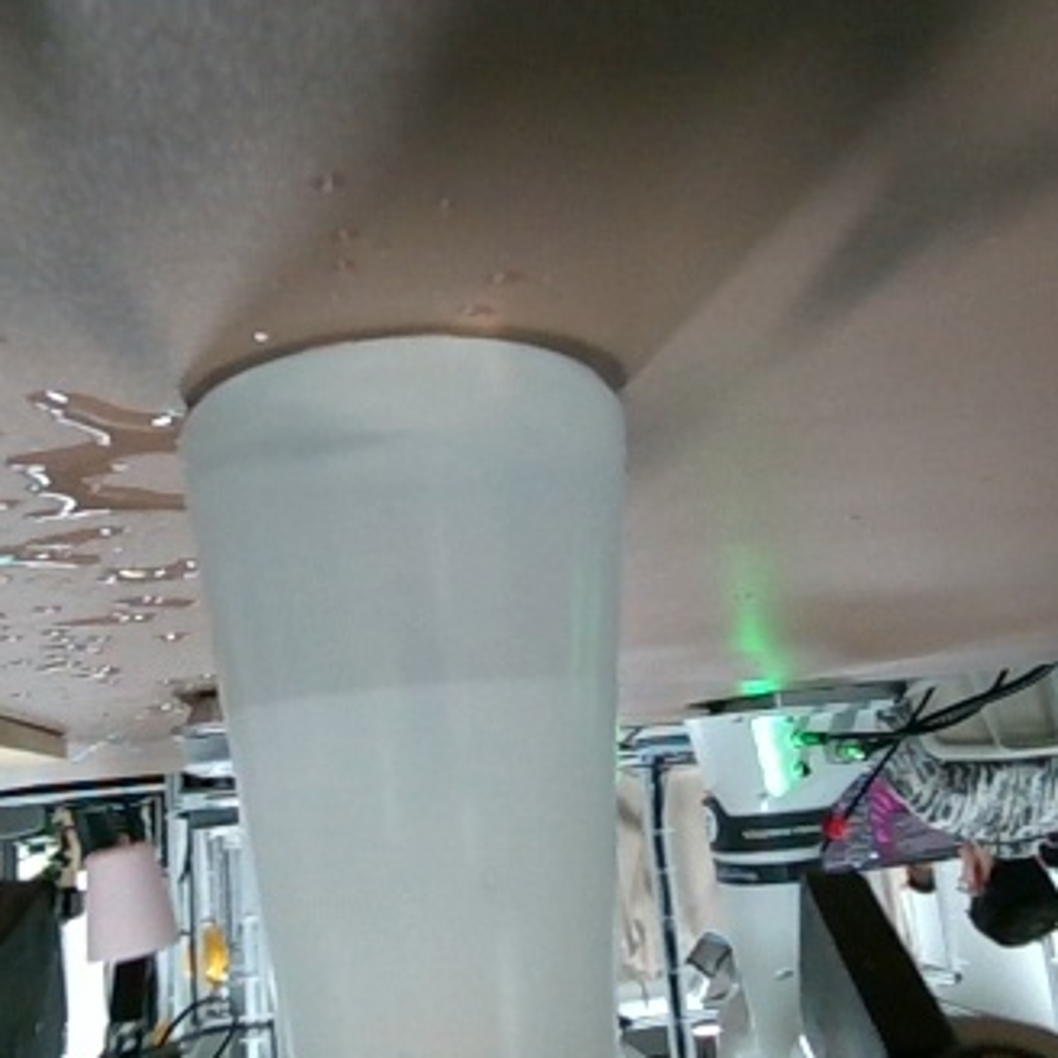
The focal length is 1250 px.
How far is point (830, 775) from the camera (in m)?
1.266
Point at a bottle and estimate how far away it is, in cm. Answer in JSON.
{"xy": [417, 756], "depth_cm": 16.4}
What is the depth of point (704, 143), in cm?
12.9
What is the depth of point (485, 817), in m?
0.164
